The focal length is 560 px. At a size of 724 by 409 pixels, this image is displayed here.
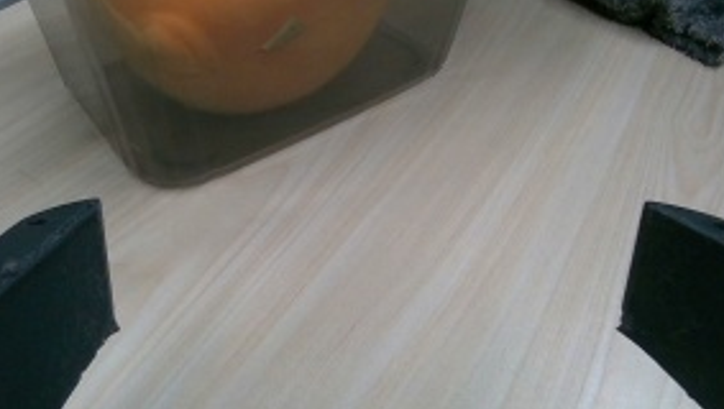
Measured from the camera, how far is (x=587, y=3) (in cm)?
40.6

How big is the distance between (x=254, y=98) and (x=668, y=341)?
193mm

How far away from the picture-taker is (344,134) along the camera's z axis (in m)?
0.284

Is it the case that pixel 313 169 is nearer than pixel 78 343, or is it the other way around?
pixel 78 343

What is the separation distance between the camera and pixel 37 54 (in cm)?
30.9

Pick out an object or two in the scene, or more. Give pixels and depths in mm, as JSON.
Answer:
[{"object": "container", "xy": [159, 118], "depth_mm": 216}]

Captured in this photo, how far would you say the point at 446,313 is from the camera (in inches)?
8.55

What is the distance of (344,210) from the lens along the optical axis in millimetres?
248

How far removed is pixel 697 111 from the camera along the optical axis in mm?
325

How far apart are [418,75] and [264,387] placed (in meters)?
0.192

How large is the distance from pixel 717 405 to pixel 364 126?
9.15 inches

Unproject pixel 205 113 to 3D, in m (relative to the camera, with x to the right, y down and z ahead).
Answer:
(-0.065, -0.038, 0.226)

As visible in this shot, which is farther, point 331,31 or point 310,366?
point 331,31

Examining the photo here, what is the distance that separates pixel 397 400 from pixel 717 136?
9.28 inches

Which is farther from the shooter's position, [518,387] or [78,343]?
[518,387]

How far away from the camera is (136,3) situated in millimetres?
173

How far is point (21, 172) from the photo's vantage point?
0.805ft

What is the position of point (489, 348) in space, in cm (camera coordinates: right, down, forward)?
(4.6, 5.2, 20.8)
